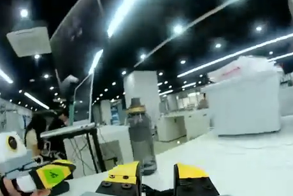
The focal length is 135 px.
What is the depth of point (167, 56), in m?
4.78
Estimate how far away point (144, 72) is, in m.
5.53
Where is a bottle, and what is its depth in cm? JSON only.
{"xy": [140, 137], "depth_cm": 40.2}
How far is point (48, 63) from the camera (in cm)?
285.2
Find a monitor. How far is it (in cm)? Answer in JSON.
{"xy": [83, 100], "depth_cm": 64.4}
